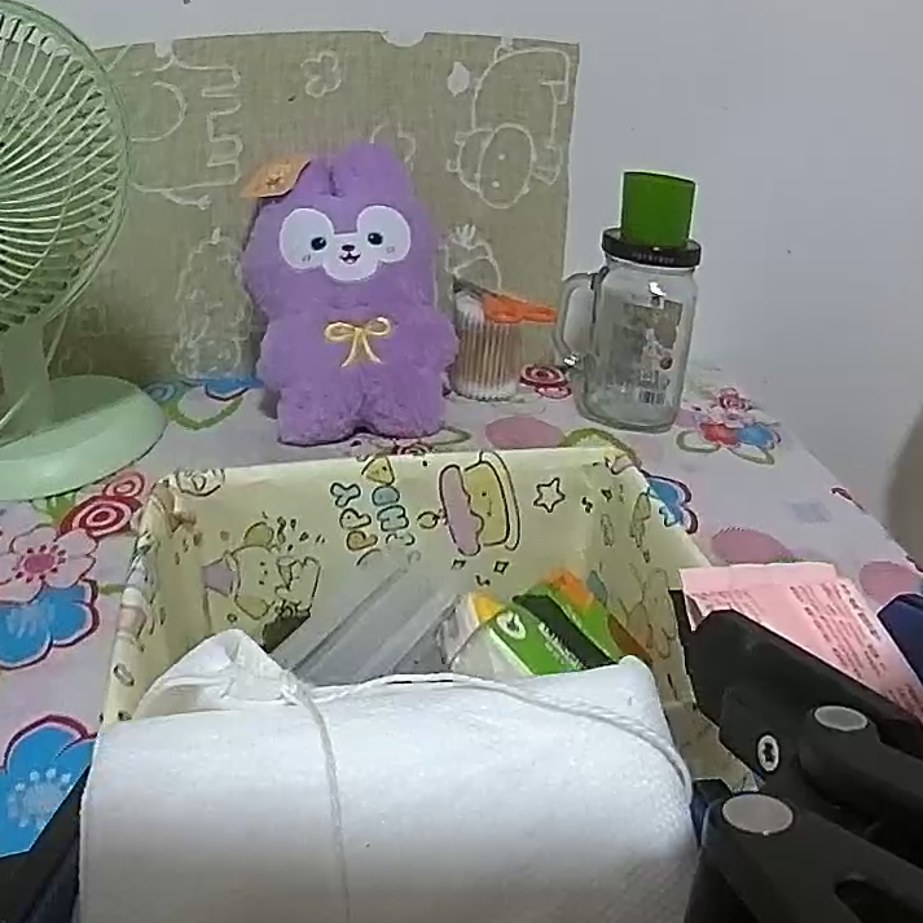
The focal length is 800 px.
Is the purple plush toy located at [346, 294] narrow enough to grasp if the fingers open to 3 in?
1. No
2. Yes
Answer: 1
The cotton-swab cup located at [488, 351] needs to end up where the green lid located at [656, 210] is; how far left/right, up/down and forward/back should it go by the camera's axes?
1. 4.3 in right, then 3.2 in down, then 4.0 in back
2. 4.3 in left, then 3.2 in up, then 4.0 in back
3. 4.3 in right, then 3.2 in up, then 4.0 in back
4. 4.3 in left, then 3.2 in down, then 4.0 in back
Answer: 3
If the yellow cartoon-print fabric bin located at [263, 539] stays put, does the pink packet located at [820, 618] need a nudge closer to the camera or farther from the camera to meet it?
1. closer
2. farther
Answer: 2
